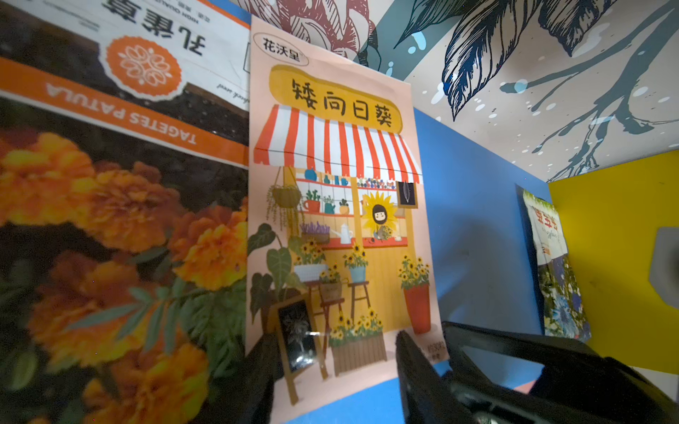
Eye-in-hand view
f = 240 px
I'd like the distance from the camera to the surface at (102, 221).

76 mm

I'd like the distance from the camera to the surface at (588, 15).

287 mm

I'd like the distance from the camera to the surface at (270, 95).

119 mm

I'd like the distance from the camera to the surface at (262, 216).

104 mm

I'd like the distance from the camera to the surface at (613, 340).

256 mm

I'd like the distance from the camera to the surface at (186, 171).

92 mm

